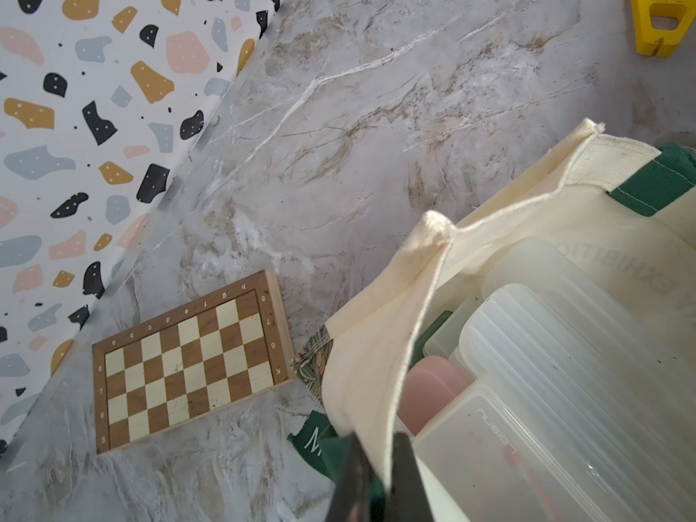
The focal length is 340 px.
If a hook dragged the wooden chessboard at pixel column 210, row 352 horizontally until it lined up with the picture's centre, would it move left or right?
Options: right | left
Answer:
right
As a diptych made by cutting this image in two, which panel shows the wooden chessboard at pixel column 210, row 352, left or right?
Options: left | right
Answer:
left
